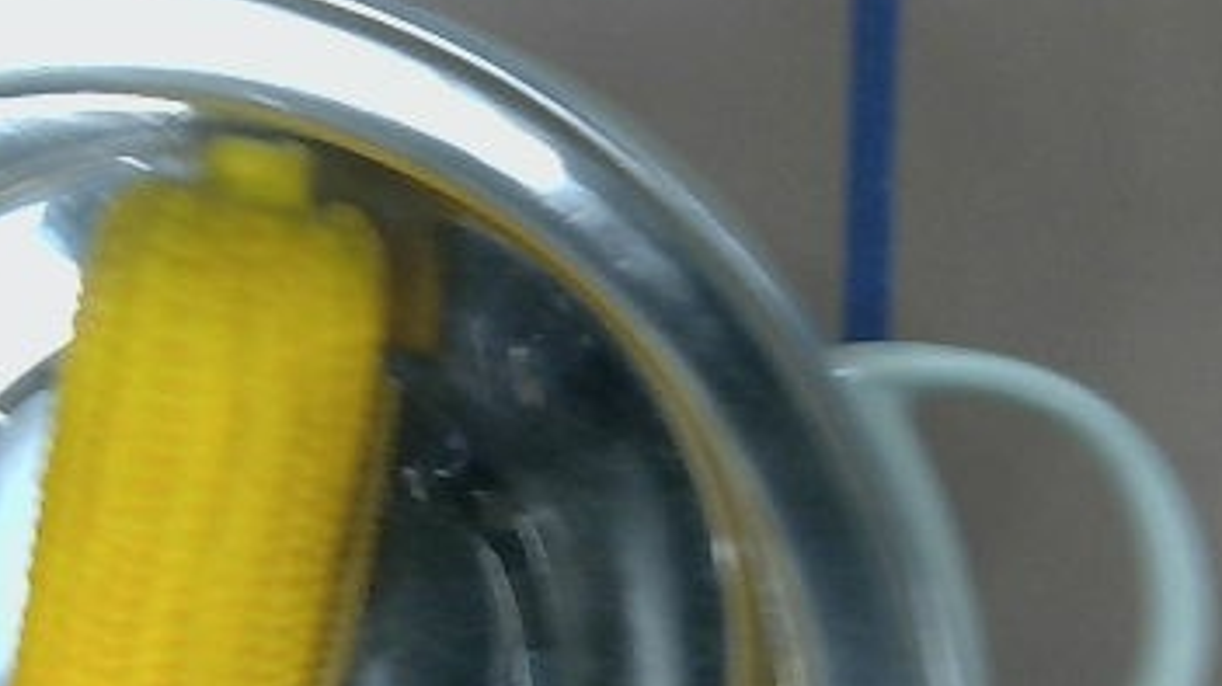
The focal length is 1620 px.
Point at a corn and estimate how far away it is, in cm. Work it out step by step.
Position in the image: (210, 482)
Edges: (33, 574), (345, 628)
Span in the image = √((345 − 33)² + (628 − 574)²) = 317 px
Physical span ≈ 5.4 cm
Distance = focal length × physical span ÷ span in the image = 1620 × 5.4 ÷ 317 = 27.6 cm
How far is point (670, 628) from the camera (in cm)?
28.3
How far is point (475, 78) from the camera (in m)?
0.208
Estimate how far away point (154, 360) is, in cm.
25.2
